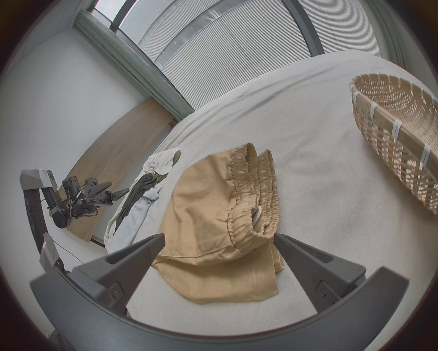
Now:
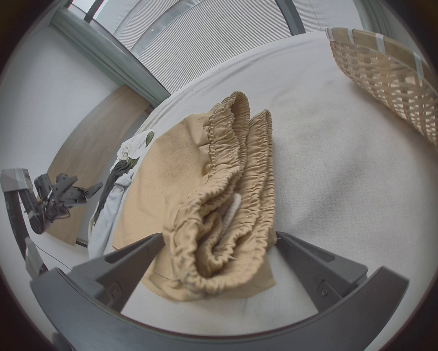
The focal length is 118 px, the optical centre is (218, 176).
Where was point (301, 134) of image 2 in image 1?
[313, 190]
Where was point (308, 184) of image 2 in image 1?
[311, 232]
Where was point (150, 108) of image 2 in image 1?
[174, 122]
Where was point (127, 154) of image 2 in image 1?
[153, 168]
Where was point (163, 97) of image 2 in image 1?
[187, 112]
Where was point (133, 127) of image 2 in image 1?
[156, 139]
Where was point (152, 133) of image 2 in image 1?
[179, 152]
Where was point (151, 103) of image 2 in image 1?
[175, 116]
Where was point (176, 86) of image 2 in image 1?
[199, 102]
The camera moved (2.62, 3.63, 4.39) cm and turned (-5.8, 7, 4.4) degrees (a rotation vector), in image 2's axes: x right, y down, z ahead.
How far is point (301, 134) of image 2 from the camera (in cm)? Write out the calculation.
Same point in image 1: (313, 190)
Lens distortion: too large to triangulate
Estimated depth ≈ 9.6 cm
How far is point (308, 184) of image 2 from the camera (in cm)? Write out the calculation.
Same point in image 1: (311, 232)
Lens distortion: too large to triangulate
Estimated depth ≈ 7.4 cm
